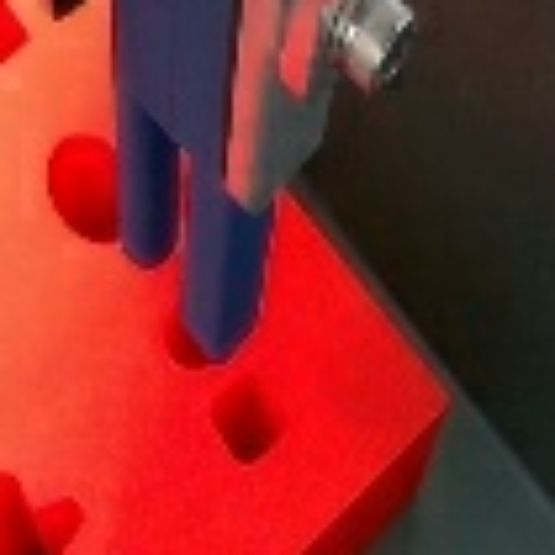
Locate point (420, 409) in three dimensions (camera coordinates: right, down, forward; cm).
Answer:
(3.8, 2.7, 23.9)

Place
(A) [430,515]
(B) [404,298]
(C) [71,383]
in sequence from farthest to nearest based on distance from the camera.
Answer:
(B) [404,298] → (A) [430,515] → (C) [71,383]

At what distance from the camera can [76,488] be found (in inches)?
8.70

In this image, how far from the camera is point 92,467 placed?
0.735 feet

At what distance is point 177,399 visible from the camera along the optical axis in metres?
0.234

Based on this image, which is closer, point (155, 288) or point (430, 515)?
point (155, 288)

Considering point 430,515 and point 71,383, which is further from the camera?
point 430,515

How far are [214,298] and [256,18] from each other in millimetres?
69

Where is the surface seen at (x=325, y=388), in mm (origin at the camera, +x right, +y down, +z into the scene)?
(13, 23, 240)

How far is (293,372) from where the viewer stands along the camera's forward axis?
0.240m

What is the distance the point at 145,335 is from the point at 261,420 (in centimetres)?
3.8

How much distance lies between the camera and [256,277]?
179 mm

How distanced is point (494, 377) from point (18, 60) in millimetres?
182

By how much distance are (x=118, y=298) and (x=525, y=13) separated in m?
0.133

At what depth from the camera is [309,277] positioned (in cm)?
25.4

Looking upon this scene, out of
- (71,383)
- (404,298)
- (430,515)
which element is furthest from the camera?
(404,298)

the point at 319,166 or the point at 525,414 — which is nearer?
the point at 525,414

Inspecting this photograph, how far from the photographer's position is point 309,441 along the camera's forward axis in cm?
23.3

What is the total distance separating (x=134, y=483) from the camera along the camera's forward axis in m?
0.223

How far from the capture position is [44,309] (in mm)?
243

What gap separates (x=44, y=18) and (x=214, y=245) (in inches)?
6.22

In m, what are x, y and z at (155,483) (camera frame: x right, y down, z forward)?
(-0.033, 0.042, 0.224)
